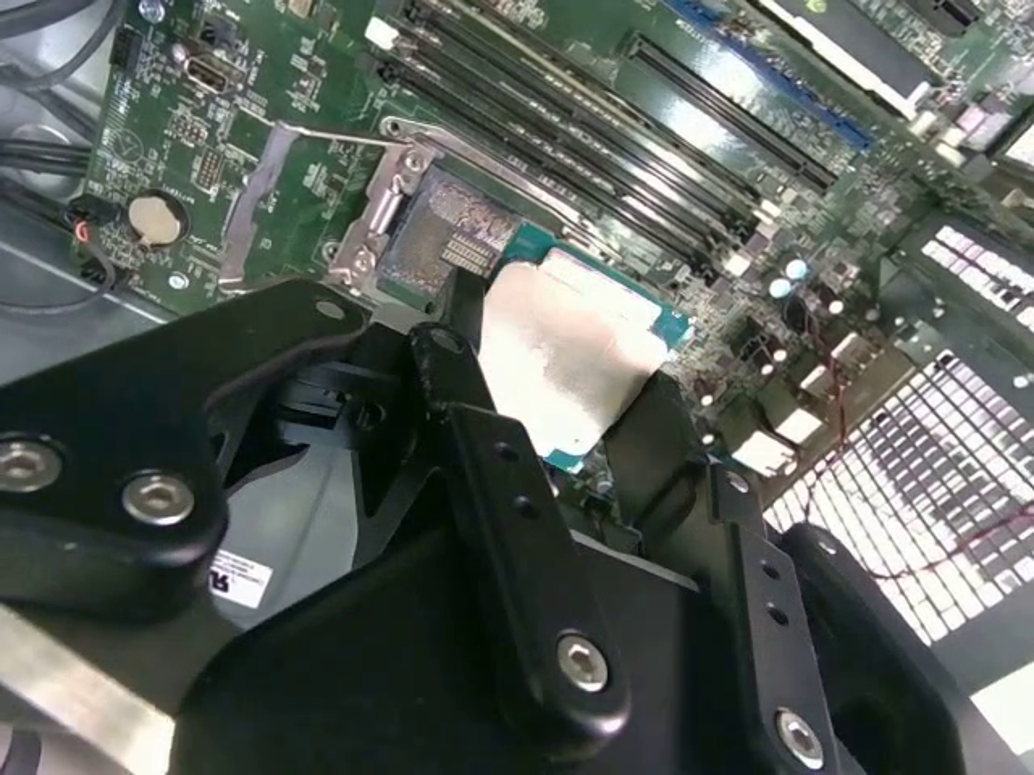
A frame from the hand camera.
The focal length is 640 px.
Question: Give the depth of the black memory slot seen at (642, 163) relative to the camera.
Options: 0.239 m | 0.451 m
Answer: 0.239 m

